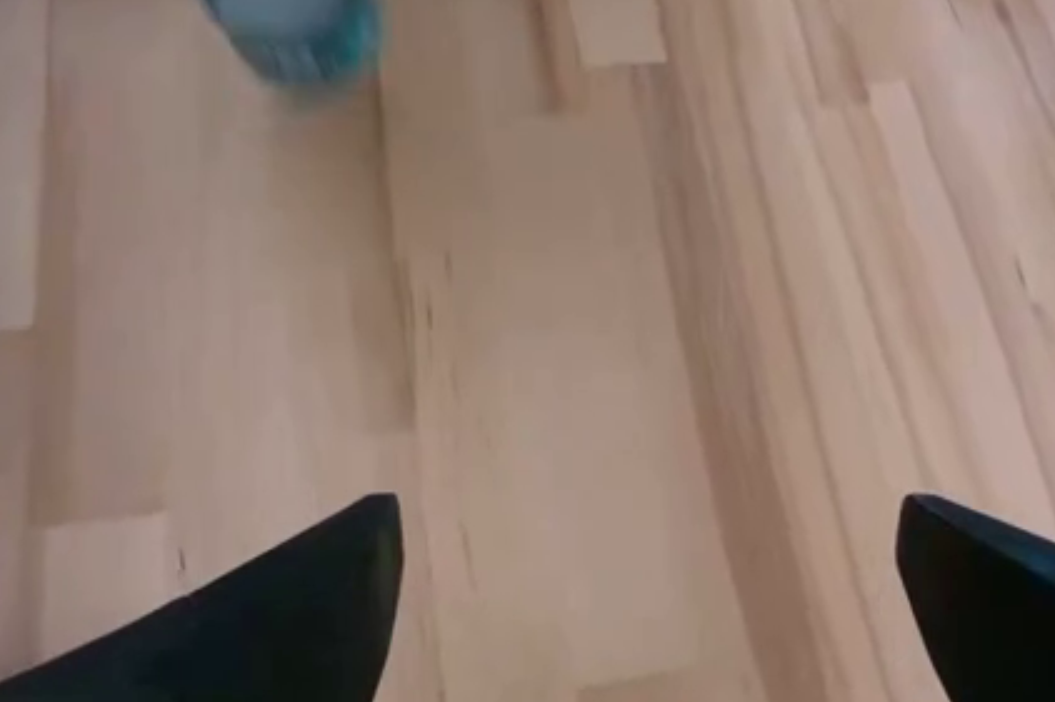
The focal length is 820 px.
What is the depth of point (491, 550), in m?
0.306
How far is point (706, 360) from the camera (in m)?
0.340
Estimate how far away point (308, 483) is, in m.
0.305
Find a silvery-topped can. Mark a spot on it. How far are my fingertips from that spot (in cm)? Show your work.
Where the fingertips would meet: at (663, 525), depth: about 10.9 cm
Silvery-topped can: at (296, 13), depth: about 30.6 cm
Forward = object depth - fingertip depth = 30.6 - 10.9 = 19.7 cm
Right of the fingertips: about -11.9 cm
Down from the fingertips: about -15.9 cm
Total distance = sqrt(forward^2 + right^2 + down^2) = sqrt(19.7^2 + (-11.9)^2 + (-15.9)^2) = 28.0 cm
